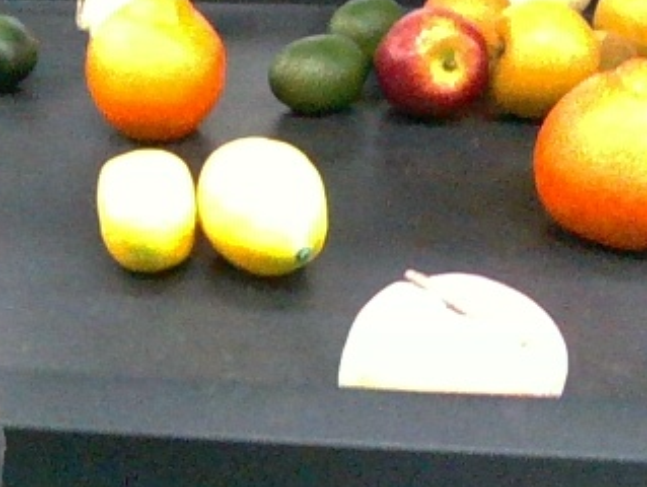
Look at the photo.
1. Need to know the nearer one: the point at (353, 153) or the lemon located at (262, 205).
The lemon located at (262, 205)
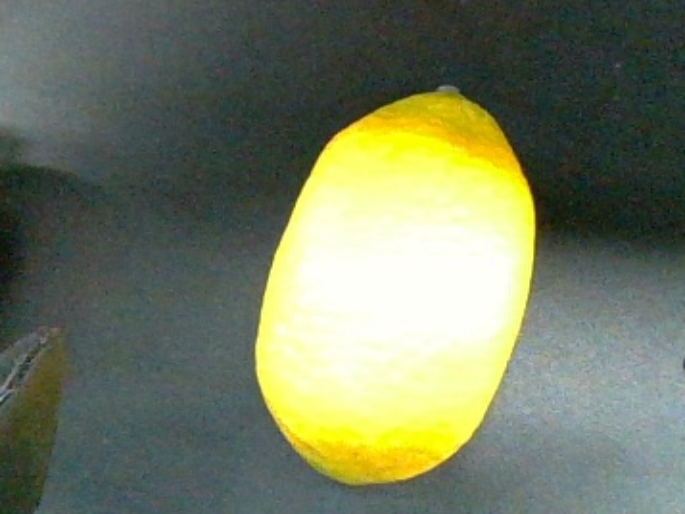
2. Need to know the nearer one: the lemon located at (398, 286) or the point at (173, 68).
The lemon located at (398, 286)
